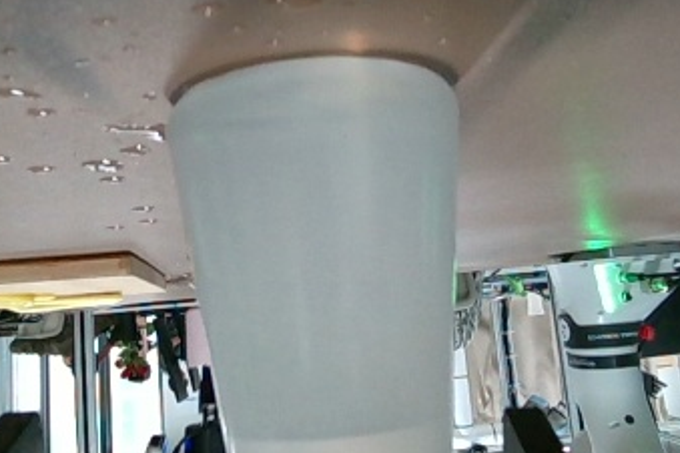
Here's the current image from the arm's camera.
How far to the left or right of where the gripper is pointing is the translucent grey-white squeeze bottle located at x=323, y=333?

Right 1.0 centimetres

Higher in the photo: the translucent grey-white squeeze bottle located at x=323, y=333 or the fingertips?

The translucent grey-white squeeze bottle located at x=323, y=333

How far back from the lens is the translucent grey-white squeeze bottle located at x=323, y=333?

~15.4 centimetres

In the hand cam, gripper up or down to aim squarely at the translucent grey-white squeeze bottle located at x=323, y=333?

Up

